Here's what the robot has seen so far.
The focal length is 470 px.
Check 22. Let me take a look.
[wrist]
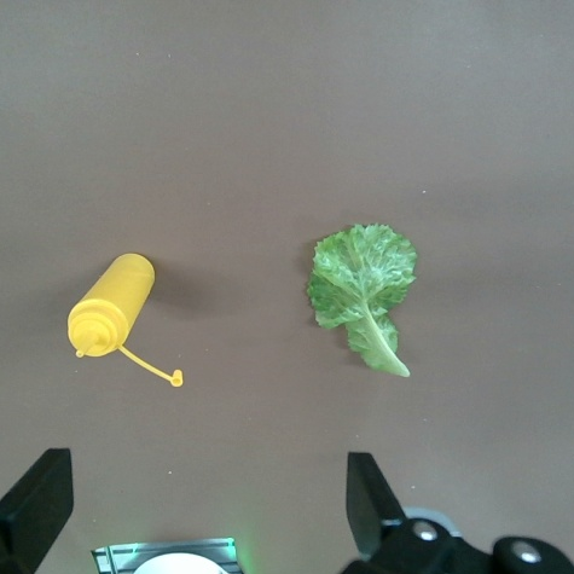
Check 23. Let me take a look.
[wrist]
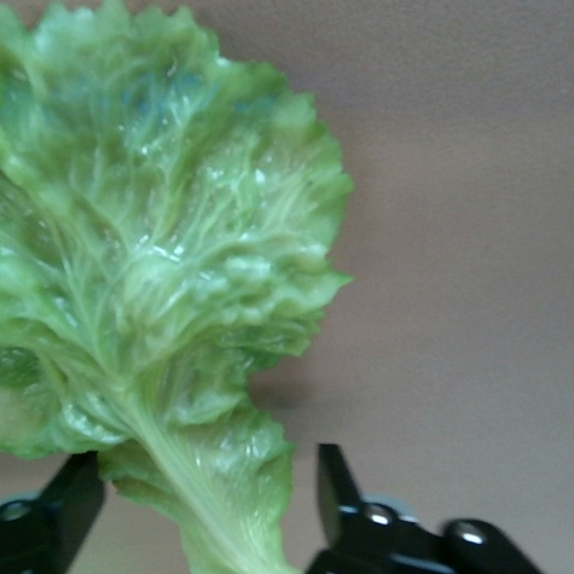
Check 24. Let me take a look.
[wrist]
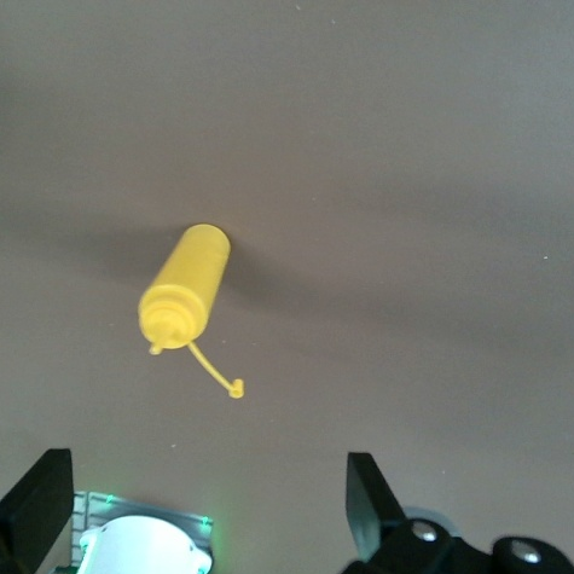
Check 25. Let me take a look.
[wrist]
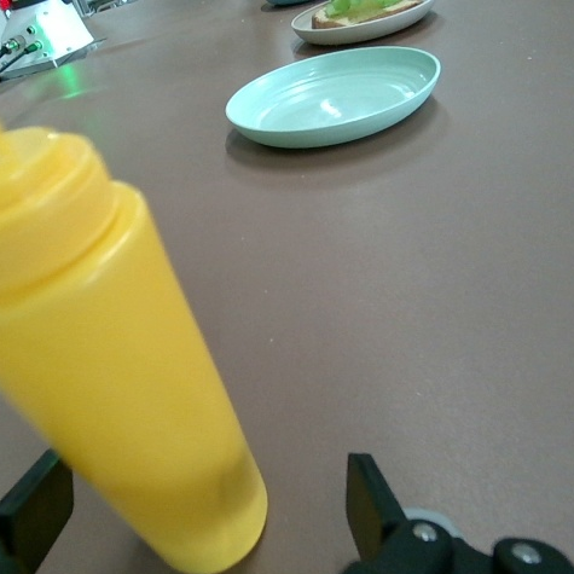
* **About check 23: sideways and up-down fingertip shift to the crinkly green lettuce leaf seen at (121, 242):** Left by 0.6 inches and up by 3.0 inches.
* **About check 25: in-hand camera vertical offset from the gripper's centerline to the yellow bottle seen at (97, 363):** Up by 2.1 inches.
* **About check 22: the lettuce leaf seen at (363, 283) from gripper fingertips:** 13.9 inches.
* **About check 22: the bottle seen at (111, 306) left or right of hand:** Left.
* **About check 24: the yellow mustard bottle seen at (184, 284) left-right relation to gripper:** Left.
